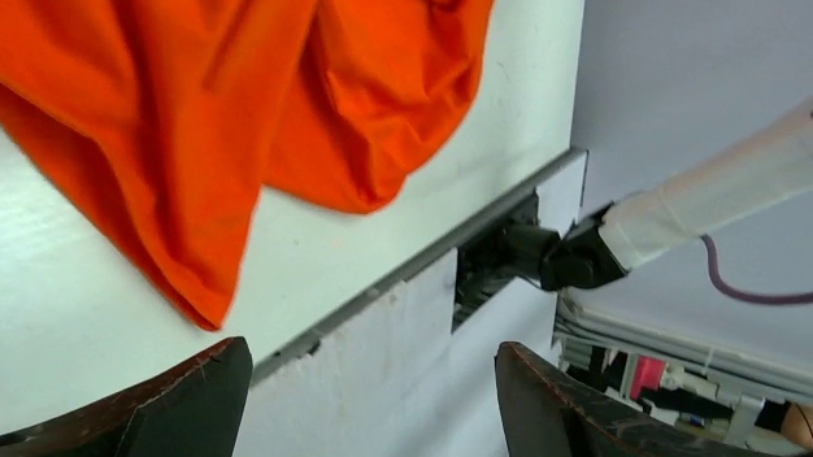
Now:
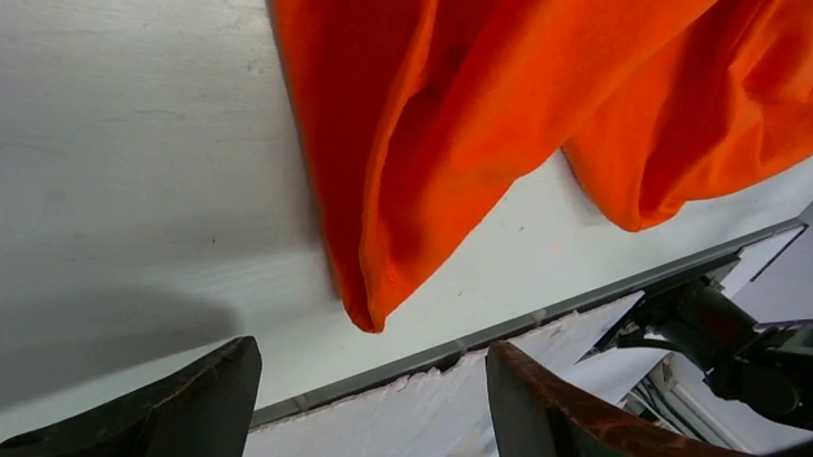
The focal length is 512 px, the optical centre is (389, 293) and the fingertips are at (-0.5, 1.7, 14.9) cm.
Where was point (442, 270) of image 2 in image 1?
[244, 283]
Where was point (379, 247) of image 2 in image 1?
[188, 281]
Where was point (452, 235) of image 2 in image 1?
[229, 260]
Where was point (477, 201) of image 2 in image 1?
[230, 237]
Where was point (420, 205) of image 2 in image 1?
[190, 251]
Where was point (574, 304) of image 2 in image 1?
[398, 276]
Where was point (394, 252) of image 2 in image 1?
[199, 281]
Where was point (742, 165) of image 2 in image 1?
[412, 148]
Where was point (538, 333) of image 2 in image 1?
[375, 305]
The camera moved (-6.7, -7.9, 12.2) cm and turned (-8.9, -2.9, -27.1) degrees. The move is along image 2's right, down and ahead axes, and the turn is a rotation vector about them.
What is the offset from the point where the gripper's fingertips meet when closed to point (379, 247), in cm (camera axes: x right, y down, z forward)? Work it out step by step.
In image 1: (188, 281)
Lens distortion: small
With the camera's turn undone = (188, 281) rotated by (8.9, 2.9, 27.1) degrees = (257, 118)
Disparity in y = 118 − 247 = -129 px
Pixels from centre = 118 − 293 = -175 px
Depth = (focal length × move down − pixels from centre × move ahead) / disparity = (512 × (-7.9) − (-175) × 12.2) / (-129) = (-4044.8 − (-2135)) / (-129) = -1909.8 / (-129) = 14.8 cm
Right of the camera = (x − centre x) × depth / focal length = (379 − 389) × 14.8 / 512 = -0.3 cm
Down from the camera = (y − centre y) × depth / focal length = (247 − 293) × 14.8 / 512 = -1.3 cm
From the fingertips = (right, down, depth) − fingertips = (-0.3, -1.3, 14.8) − (-0.5, 1.7, 14.9) = (0.2, -3.0, -0.1) cm
If I closed now, would that point be between the fingertips? no
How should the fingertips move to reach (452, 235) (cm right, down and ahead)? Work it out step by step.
In image 1: (229, 260)
Lens distortion: small
With the camera's turn undone = (229, 260) rotated by (8.9, 2.9, 27.1) degrees = (303, 117)
Disparity in x = 303 − 452 = -149 px
Pixels from centre = 303 − 389 = -86 px
Depth = (focal length × move right − pixels from centre × move ahead) / disparity = (512 × (-6.7) − (-86) × 12.2) / (-149) = (-3430.4 − (-1049.2)) / (-149) = -2381.2 / (-149) = 16.0 cm
Right of the camera = (x − centre x) × depth / focal length = (452 − 389) × 16.0 / 512 = 2.0 cm
Down from the camera = (y − centre y) × depth / focal length = (235 − 293) × 16.0 / 512 = -1.8 cm
From the fingertips = (right, down, depth) − fingertips = (2.0, -1.8, 16.0) − (-0.5, 1.7, 14.9) = (2.5, -3.5, 1.1) cm
If I closed now, would that point be between the fingertips? no
